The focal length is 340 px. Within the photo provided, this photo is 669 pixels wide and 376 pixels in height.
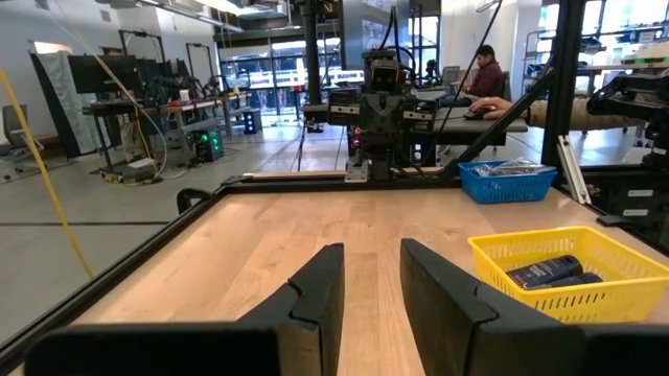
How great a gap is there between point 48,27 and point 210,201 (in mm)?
5519

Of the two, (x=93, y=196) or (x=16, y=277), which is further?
(x=93, y=196)

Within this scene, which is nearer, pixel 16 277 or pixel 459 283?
pixel 459 283

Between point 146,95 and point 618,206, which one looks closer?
point 618,206

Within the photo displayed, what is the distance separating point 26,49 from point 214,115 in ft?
7.742

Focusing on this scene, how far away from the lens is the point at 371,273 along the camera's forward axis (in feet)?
1.459

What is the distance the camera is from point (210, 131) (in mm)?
4642

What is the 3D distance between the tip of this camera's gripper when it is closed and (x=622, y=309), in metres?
0.333

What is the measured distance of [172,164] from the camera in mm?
4637

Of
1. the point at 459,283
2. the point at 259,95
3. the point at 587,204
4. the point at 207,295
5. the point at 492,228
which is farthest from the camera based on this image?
the point at 259,95

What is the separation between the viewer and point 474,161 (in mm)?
772

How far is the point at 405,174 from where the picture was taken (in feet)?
2.569

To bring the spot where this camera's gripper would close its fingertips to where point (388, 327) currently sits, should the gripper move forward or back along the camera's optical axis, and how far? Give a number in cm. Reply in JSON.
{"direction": "forward", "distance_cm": 23.9}

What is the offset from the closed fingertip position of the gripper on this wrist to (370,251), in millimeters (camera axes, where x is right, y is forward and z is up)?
(39, 390, -69)

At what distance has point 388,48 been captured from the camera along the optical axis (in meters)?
0.610

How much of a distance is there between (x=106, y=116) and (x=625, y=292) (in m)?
4.969

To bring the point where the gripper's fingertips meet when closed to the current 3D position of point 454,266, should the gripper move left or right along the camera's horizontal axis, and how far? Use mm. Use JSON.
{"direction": "right", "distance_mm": 19}

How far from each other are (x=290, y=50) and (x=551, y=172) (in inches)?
180.59

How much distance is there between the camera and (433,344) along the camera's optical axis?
78 mm

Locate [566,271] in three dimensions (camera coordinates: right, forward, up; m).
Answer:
(0.242, 0.355, -0.084)

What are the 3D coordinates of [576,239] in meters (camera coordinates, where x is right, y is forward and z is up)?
(0.283, 0.397, -0.057)

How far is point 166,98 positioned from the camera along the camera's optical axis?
433.0 cm

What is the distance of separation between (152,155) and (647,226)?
16.214 feet

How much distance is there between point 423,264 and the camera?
0.085 m

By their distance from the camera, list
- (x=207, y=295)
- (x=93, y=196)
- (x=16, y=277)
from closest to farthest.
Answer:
(x=207, y=295), (x=16, y=277), (x=93, y=196)

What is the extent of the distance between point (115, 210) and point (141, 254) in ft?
10.666

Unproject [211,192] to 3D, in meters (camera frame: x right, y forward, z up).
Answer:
(-0.275, 0.742, -0.003)
